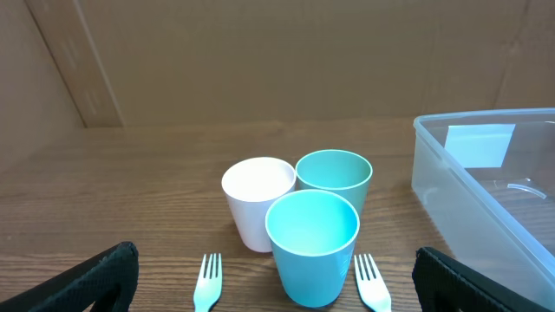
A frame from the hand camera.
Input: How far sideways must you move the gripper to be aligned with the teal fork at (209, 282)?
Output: 0.067 meters left
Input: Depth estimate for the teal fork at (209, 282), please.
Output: 0.274 meters
